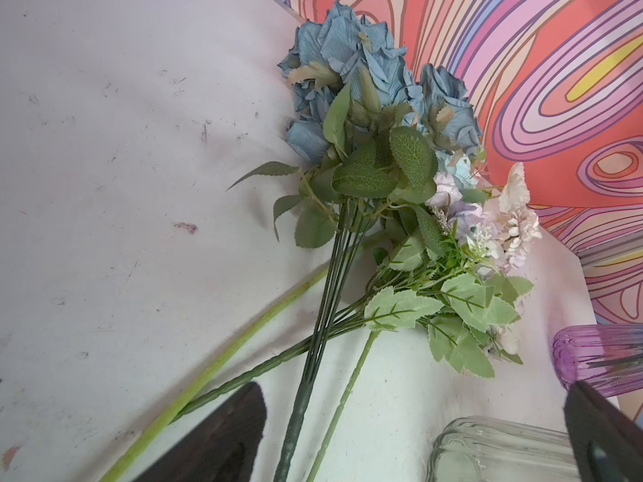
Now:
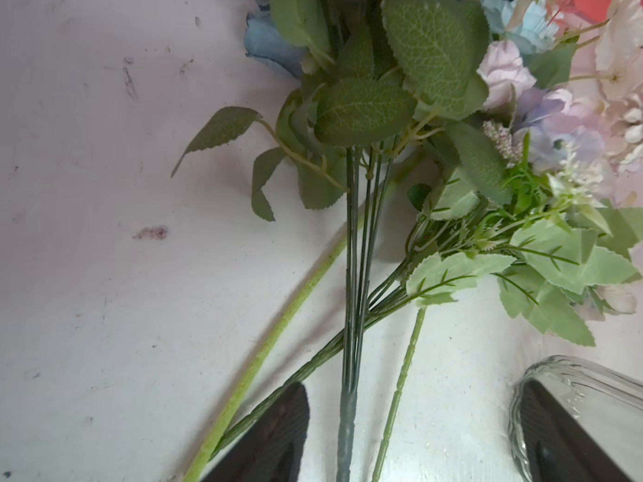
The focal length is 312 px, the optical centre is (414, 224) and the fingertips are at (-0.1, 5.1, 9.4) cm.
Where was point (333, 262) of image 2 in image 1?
[309, 288]
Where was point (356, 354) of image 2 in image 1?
[317, 357]
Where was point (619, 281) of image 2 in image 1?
[508, 322]
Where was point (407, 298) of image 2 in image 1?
[363, 320]
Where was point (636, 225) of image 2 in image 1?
[516, 286]
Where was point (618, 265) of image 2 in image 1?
[507, 310]
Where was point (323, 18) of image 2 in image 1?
[343, 134]
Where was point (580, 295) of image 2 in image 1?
[485, 334]
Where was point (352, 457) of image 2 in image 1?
[290, 466]
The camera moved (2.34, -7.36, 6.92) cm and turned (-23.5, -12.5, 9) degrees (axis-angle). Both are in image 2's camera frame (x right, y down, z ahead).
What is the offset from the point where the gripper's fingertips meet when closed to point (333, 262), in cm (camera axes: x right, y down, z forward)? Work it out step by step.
In image 1: (309, 288)
Lens distortion: small
Corrected for the turn = (309, 288) rotated by (23.5, 12.5, -9) degrees = (382, 168)
Disparity in y = 168 − 262 = -94 px
Pixels from centre = 168 − 224 = -56 px
Depth = (focal length × move down − pixels from centre × move ahead) ÷ disparity = (312 × (-7.36) − (-56) × 6.92) ÷ (-94) = (-2296.32 − (-387.52)) ÷ (-94) = -1908.8 ÷ (-94) = 20.3 cm
Right of the camera ≈ -5.3 cm
Down from the camera ≈ 2.3 cm
Offset = (right, down, depth) − fingertips = (-5.3, 2.3, 20.3) − (-0.1, 5.1, 9.4) = (-5.2, -2.8, 10.9) cm
If I closed now, would that point be between the fingertips? no
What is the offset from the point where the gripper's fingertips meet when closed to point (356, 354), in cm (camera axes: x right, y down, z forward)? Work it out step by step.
In image 1: (317, 357)
Lens distortion: small
Corrected for the turn = (317, 357) rotated by (23.5, 12.5, -9) degrees = (403, 226)
Disparity in y = 226 − 354 = -128 px
Pixels from centre = 226 − 224 = 2 px
Depth = (focal length × move down − pixels from centre × move ahead) ÷ disparity = (312 × (-7.36) − 2 × 6.92) ÷ (-128) = (-2296.32 − 13.84) ÷ (-128) = -2310.16 ÷ (-128) = 18.0 cm
Right of the camera ≈ -3.4 cm
Down from the camera ≈ 7.0 cm
Offset = (right, down, depth) − fingertips = (-3.4, 7.0, 18.0) − (-0.1, 5.1, 9.4) = (-3.3, 1.9, 8.6) cm
If I closed now, would that point be between the fingertips? no
